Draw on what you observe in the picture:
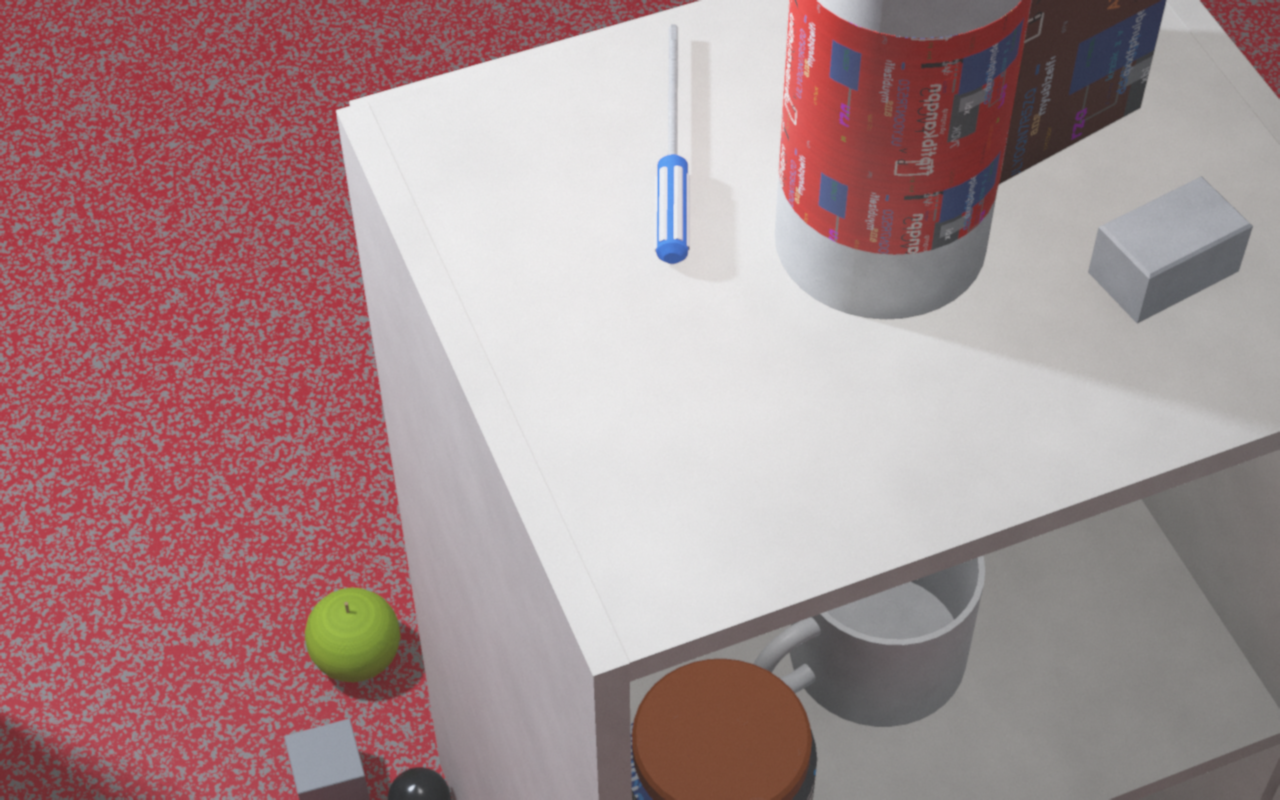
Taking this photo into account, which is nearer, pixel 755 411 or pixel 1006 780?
pixel 755 411

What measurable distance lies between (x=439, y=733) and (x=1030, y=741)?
0.423 metres

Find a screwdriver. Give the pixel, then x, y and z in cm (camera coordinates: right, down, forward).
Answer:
(672, 178), at (1.4, -9.2, 94.1)

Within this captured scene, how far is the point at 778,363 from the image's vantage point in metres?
0.899

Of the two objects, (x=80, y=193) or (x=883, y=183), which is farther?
(x=80, y=193)

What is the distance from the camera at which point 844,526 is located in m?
0.852

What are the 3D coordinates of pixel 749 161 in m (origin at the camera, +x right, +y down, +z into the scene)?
(0.047, -0.102, 0.965)

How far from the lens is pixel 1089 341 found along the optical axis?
35.63 inches

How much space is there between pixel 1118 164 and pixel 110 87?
1084mm

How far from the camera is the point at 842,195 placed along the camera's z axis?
0.862 meters

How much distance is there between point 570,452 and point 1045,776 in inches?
14.48

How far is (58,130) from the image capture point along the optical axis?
5.914 feet

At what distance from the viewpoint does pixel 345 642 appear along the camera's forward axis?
145.5 centimetres

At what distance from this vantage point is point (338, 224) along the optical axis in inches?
68.53

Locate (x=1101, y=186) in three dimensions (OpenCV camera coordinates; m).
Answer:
(0.195, -0.090, 0.955)

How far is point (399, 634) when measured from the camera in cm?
148.4

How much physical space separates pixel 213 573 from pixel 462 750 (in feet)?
1.048

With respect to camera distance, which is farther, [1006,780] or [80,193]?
[80,193]
